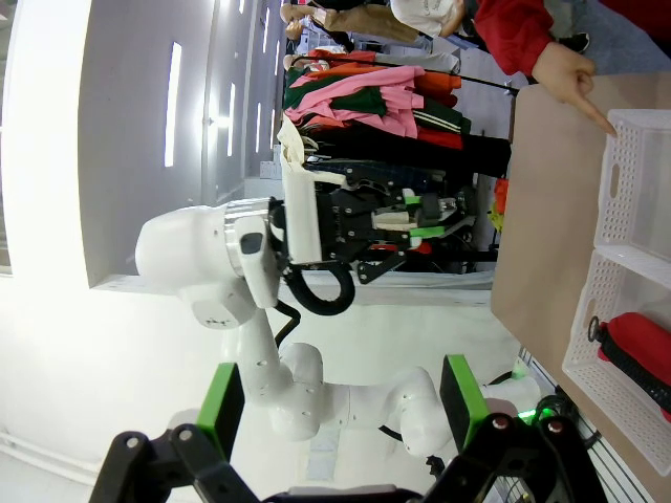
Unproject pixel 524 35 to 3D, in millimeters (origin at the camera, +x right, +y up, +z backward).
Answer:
(256, 309, -419)

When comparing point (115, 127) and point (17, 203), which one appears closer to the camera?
point (17, 203)

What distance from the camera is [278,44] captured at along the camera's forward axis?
5755 millimetres

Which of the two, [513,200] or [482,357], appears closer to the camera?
[513,200]

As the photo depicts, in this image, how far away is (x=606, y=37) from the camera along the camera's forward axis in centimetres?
120.9

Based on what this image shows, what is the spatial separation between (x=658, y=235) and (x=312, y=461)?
167.8 cm

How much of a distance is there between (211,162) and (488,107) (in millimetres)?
2720

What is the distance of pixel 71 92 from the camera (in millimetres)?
1332

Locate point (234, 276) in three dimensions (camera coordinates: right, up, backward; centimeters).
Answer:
(-12.0, -2.0, -42.1)

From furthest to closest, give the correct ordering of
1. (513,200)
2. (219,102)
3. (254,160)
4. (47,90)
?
(254,160), (219,102), (47,90), (513,200)

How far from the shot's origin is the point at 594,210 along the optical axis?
21.98 inches

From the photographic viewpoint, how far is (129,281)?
67.82 inches

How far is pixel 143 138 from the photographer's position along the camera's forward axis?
2.196 meters

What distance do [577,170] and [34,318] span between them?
2391mm

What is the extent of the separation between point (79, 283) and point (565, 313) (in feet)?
6.426

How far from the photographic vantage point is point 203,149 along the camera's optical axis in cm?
344.3

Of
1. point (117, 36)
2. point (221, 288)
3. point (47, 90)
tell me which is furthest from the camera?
point (117, 36)

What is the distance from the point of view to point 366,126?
1711mm

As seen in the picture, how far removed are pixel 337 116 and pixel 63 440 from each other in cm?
255.0

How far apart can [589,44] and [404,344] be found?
1.687 metres

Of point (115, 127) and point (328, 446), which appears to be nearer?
point (328, 446)

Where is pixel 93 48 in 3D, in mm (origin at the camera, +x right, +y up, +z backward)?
(-1209, 1032, -1386)

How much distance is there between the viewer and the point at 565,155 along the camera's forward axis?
2.057 feet
